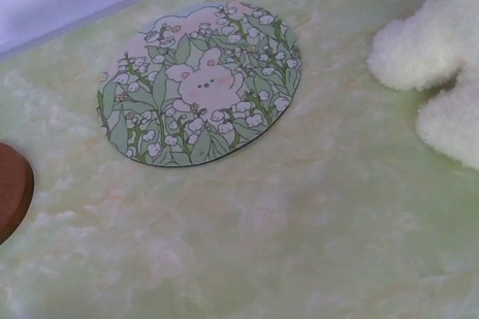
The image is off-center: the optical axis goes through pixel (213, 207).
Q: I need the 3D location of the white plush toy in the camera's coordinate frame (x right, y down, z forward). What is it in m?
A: [0.138, -0.093, 0.210]
